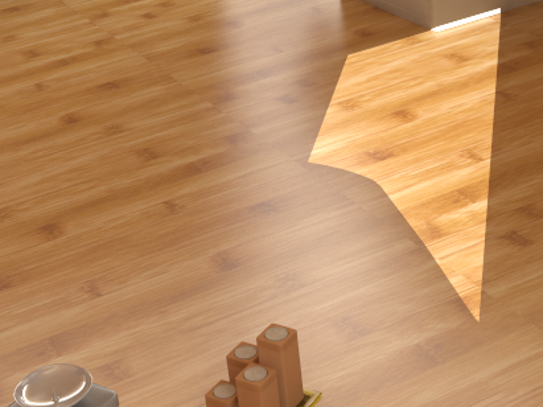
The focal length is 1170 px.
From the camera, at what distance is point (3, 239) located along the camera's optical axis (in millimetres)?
2279

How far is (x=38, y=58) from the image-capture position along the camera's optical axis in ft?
10.5

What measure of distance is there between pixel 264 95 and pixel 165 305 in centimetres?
91

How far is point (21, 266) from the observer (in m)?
2.18

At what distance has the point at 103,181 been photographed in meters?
2.46

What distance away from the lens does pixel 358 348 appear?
6.06 ft

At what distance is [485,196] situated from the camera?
2.24 m

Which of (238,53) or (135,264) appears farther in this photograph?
(238,53)

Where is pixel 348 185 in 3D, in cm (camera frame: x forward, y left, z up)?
(234, -15, 4)

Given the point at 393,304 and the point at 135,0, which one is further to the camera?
the point at 135,0

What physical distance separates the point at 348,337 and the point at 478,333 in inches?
8.0

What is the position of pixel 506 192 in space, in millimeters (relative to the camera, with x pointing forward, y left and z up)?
(2251, -448, 22)

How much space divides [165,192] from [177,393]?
68cm

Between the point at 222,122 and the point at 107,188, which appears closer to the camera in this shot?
the point at 107,188

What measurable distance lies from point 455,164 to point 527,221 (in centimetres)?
27

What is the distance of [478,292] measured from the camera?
1.95 metres

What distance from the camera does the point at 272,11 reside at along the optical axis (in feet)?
11.0

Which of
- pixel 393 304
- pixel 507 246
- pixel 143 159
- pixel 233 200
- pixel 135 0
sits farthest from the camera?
pixel 135 0

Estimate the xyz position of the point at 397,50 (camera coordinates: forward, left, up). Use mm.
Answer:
(2968, -318, 387)

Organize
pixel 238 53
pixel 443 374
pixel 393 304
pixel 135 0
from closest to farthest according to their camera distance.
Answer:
pixel 443 374 < pixel 393 304 < pixel 238 53 < pixel 135 0

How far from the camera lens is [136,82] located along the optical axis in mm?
2954

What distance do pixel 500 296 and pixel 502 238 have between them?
19 cm

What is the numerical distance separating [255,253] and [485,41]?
1119 millimetres
